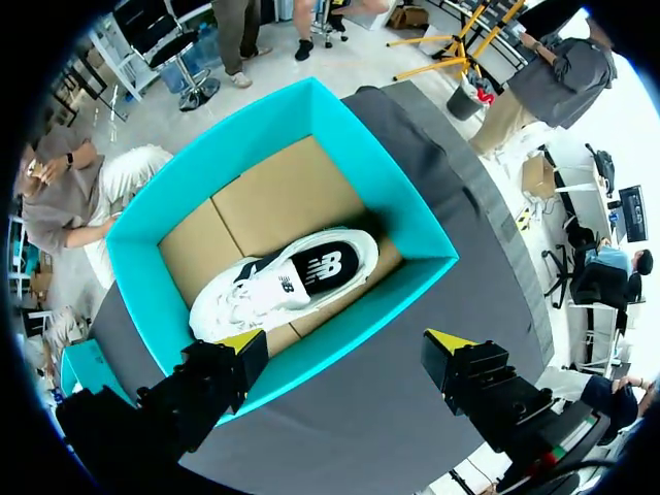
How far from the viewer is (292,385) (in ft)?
0.615

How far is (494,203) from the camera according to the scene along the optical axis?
0.408m

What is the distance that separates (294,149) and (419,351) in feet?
1.393

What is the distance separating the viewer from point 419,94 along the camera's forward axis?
401mm

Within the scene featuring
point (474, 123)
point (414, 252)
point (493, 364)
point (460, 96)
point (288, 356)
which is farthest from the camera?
point (474, 123)

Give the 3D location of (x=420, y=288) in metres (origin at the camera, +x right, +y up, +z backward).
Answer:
(0.077, -0.036, -0.215)

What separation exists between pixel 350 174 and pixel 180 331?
36.0 cm

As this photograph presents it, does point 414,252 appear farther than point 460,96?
No

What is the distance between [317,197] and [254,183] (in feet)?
0.362

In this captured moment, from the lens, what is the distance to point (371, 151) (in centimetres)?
23.4

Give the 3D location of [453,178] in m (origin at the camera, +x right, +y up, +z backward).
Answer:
(0.218, 0.153, -0.387)

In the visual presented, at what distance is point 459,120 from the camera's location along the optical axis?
1.328 meters

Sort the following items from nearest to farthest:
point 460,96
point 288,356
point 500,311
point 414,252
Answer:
point 288,356 → point 414,252 → point 500,311 → point 460,96

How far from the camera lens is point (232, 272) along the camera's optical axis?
264 mm

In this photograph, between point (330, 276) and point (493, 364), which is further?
point (330, 276)

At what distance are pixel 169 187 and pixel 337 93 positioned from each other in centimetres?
142.4

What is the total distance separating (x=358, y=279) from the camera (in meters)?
0.248

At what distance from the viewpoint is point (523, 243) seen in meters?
0.419

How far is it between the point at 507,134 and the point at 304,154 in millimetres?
1263

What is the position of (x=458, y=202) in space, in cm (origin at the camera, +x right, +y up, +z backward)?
(22.4, 10.2, -38.5)

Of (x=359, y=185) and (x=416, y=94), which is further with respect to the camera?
(x=416, y=94)

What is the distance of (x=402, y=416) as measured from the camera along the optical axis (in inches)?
13.43

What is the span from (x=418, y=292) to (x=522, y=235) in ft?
5.860
